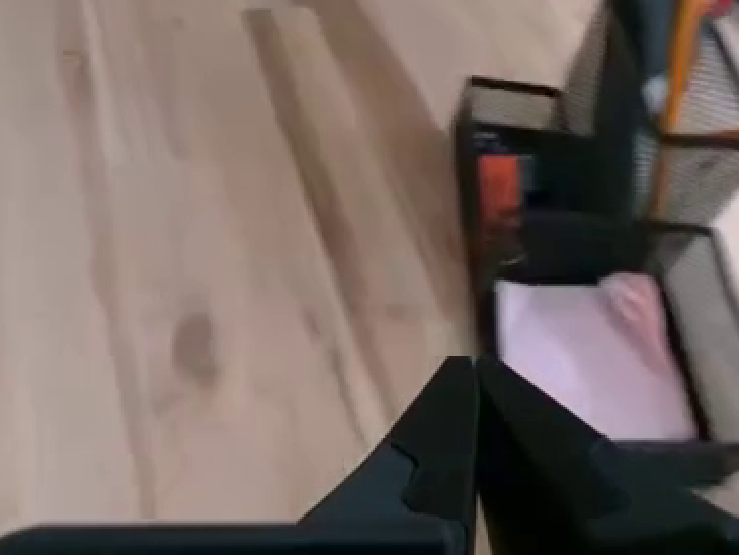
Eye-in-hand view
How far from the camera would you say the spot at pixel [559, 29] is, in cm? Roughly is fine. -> 45
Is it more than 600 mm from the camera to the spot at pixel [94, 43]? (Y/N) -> N
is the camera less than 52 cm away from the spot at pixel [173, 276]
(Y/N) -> Y
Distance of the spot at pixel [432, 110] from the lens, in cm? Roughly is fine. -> 37
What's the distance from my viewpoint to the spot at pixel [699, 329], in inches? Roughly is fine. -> 11
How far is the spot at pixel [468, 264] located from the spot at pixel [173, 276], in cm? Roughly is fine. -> 13
